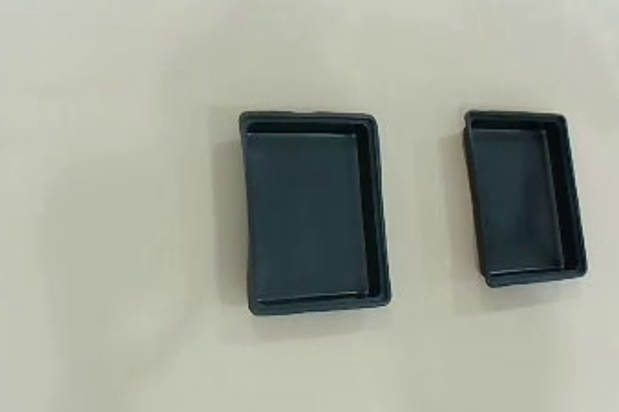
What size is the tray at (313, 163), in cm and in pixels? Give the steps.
True size ≈ 18.9 cm
Edges: (310, 114), (320, 311)
Size in pixels = sqrt((320 - 310)^2 + (311 - 114)^2) = 197 px
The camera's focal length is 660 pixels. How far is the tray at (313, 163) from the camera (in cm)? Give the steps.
Depth = focal length * true size / size in pixels = 660 * 18.9 / 197 = 63.3 cm
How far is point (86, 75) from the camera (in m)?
0.586
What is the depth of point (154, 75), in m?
0.606
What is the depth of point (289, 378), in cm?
62.4
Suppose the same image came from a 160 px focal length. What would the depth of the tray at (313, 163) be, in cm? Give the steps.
Depth = focal length * true size / size in pixels = 160 * 18.9 / 197 = 15.4 cm
